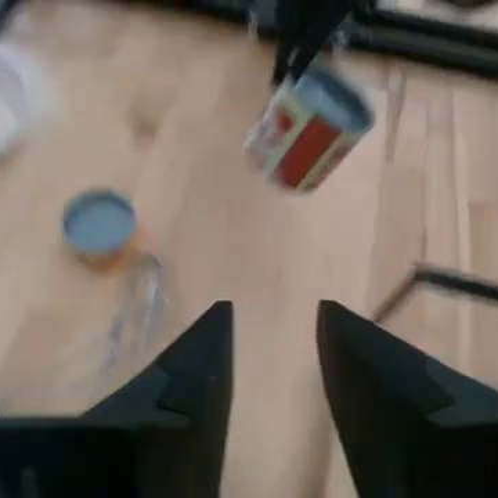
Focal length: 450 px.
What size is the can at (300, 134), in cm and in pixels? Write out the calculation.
Actual span: about 7.8 cm
Edge pixels: (266, 175), (346, 82)
Apparent span = sqrt((346 - 266)^2 + (175 - 82)^2) = 123 px
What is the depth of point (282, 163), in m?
0.275
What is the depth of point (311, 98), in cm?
25.2
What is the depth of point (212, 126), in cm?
48.8
